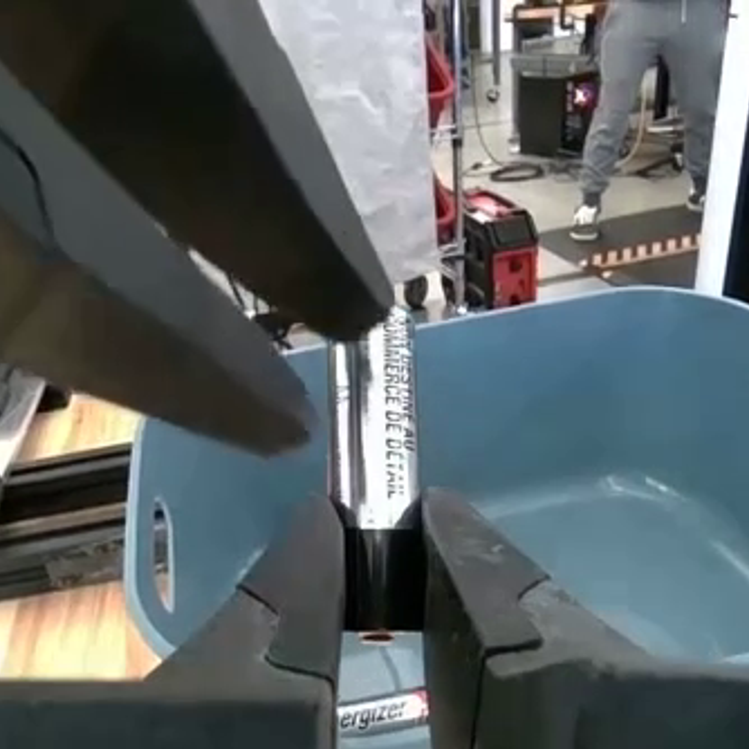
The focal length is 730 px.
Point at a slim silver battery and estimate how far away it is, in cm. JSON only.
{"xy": [371, 366], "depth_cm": 11.3}
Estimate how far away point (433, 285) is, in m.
2.29
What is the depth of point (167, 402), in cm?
8.5
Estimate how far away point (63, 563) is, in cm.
28.3
